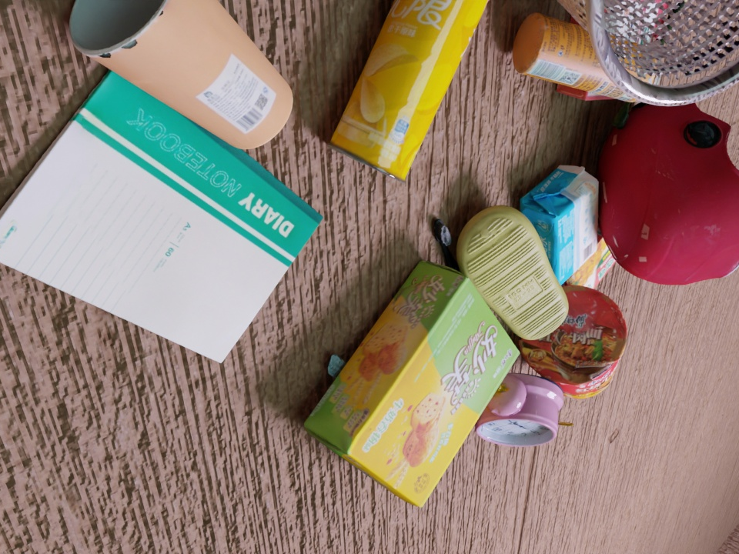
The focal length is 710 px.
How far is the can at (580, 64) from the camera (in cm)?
70.5
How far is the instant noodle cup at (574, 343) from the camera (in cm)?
94.3
